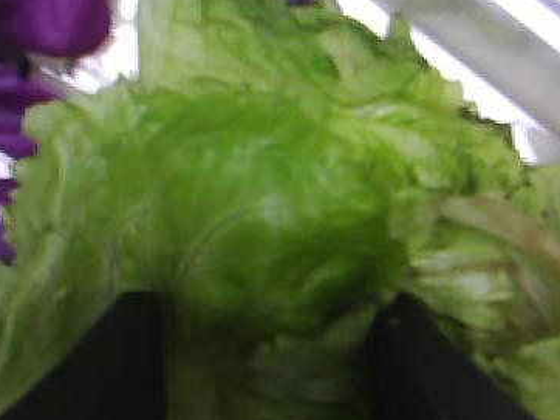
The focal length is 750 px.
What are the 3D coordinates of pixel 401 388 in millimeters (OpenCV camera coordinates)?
(16, 23, 100)

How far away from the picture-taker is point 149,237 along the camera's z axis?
109mm

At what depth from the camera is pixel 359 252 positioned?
0.348 ft

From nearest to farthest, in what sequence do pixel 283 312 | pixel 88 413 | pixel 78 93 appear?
pixel 88 413 → pixel 283 312 → pixel 78 93

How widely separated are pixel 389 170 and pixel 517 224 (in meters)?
0.02

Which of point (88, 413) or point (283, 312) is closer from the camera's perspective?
point (88, 413)

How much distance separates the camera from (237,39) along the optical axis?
0.12 meters

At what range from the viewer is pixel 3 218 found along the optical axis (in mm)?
132

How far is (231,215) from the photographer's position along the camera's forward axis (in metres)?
0.10

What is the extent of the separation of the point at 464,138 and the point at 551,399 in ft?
0.13

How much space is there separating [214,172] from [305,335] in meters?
0.03

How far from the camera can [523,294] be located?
11.4 cm

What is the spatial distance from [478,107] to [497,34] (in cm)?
1.5

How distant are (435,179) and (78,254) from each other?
56 mm

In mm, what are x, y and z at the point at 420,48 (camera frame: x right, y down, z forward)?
(24, -28, 130)

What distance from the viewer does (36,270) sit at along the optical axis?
116 mm

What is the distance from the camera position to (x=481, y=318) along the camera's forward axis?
0.11m

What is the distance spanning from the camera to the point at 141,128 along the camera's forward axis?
4.33 inches

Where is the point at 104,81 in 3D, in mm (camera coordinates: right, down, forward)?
(-32, -23, 134)

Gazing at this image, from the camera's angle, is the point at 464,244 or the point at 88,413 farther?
the point at 464,244

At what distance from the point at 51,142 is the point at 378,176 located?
1.93 inches

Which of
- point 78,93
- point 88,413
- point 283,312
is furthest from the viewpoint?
point 78,93
